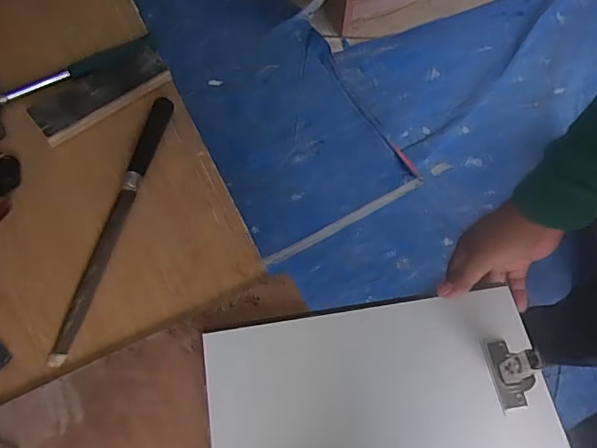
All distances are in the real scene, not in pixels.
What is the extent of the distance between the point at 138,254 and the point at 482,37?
1422mm

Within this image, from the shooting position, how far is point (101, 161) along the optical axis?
2.004 feet

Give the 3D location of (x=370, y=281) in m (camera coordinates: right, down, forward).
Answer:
(0.173, 0.138, 1.192)

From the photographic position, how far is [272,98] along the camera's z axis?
57.22 inches

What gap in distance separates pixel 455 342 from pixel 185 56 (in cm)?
129.7

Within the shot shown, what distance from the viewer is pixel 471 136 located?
1404mm

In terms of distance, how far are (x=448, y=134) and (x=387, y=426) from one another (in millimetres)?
1092

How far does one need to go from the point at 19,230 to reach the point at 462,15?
1.54 metres

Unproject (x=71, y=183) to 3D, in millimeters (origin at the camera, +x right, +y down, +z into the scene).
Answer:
(-269, -49, 590)

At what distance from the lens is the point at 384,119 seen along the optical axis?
143.0 centimetres

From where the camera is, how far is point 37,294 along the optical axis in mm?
525

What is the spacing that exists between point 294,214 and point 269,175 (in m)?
0.14

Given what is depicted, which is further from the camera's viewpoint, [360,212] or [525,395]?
[360,212]

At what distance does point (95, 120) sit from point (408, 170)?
918 mm

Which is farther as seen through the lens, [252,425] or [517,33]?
[517,33]

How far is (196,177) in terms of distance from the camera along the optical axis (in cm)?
59.6

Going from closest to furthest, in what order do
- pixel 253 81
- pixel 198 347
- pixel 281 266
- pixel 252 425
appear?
1. pixel 252 425
2. pixel 198 347
3. pixel 281 266
4. pixel 253 81

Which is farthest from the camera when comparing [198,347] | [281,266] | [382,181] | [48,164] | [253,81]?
[253,81]

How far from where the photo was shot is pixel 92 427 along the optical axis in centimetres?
46.2

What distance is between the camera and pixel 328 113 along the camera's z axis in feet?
4.72

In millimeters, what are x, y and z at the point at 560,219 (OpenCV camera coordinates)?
(240, -4, 456)

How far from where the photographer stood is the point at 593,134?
0.42m

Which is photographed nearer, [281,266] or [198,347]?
[198,347]
